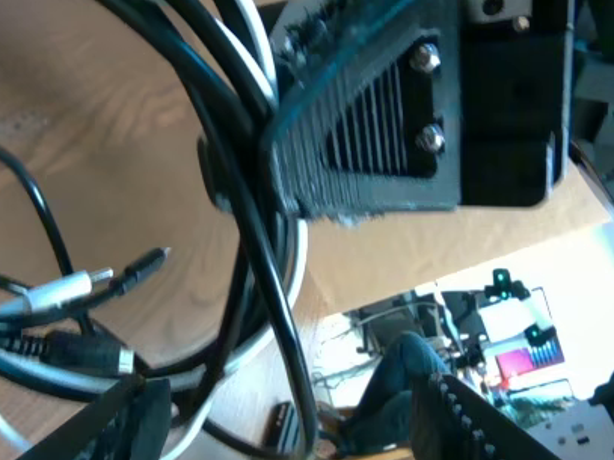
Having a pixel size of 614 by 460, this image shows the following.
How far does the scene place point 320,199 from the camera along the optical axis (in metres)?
0.10

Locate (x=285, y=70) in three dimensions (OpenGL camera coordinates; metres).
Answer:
(-0.004, 0.033, -0.102)

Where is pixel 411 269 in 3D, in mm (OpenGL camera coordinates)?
(200, -76, -956)

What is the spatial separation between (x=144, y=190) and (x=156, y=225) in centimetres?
4.2

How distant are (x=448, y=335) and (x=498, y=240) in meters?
1.66

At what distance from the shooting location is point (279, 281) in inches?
3.84

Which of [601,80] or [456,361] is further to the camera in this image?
[456,361]

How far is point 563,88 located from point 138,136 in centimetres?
52.9

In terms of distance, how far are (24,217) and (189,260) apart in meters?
0.23

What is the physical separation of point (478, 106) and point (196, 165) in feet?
1.95

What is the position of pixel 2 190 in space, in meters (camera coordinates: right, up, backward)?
(-0.238, 0.031, -0.372)

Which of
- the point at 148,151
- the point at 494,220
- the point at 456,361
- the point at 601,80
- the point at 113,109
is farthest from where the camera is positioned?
the point at 456,361

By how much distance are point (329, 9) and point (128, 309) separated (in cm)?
40.3

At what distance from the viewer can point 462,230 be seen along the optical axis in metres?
0.91

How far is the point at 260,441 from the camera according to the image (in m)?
0.59

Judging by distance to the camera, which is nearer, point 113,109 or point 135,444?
point 135,444

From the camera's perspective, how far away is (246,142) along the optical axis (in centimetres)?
9.0

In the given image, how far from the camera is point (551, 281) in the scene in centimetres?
299.1

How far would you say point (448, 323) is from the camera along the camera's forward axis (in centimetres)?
249.7

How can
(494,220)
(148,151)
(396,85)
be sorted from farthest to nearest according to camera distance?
(494,220), (148,151), (396,85)

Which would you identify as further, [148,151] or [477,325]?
[477,325]

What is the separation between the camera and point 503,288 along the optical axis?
2313 mm

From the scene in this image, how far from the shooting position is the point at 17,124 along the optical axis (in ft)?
1.35
